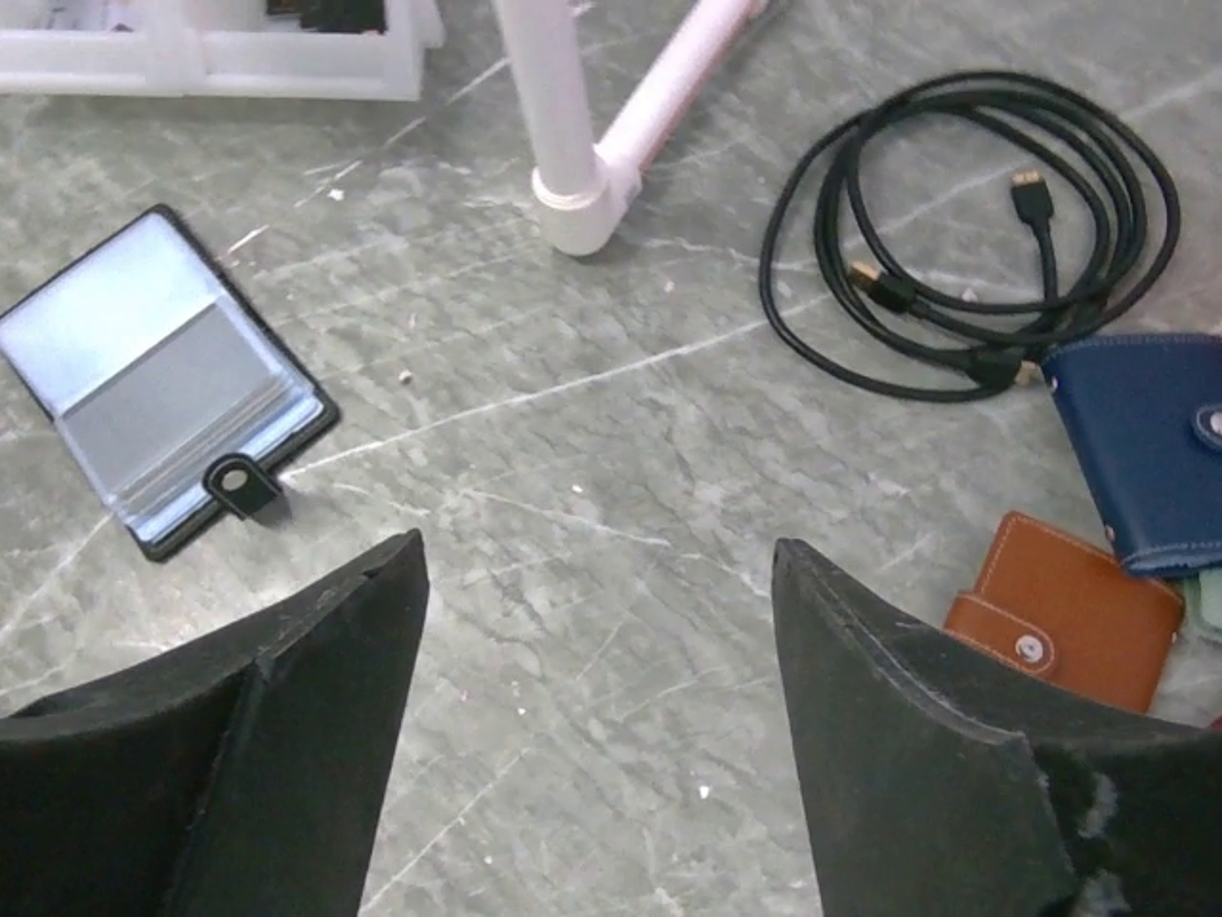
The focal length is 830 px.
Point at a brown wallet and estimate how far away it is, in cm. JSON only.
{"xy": [1058, 612], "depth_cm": 32.0}
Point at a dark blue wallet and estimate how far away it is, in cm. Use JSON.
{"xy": [1209, 501], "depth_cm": 31.0}
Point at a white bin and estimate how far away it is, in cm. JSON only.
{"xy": [203, 48], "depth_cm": 39.9}
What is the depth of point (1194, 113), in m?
0.413
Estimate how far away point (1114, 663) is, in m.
0.313
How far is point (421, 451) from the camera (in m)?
0.374
